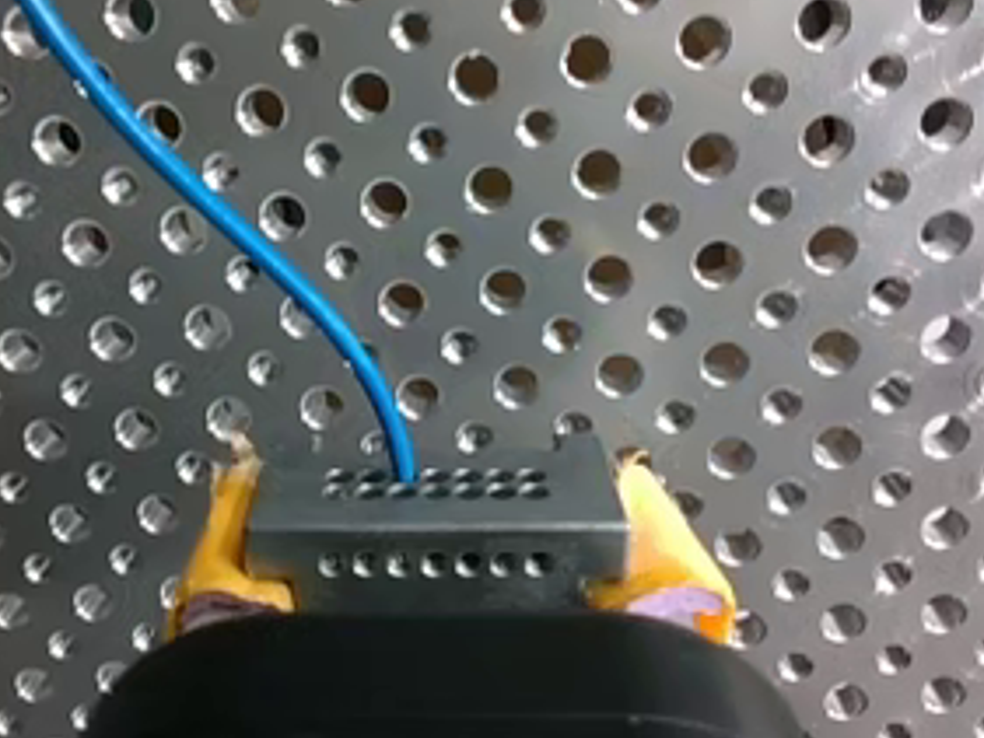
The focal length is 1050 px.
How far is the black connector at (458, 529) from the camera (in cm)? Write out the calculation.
Real size: about 4.0 cm
Edges: (250, 546), (620, 517)
Apparent size = sqrt((620 - 250)^2 + (546 - 517)^2) = 371 px
Depth = focal length * real size / apparent size = 1050 * 4.0 / 371 = 11.3 cm
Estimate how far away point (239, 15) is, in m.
0.19
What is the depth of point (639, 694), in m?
0.08
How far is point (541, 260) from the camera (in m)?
0.20
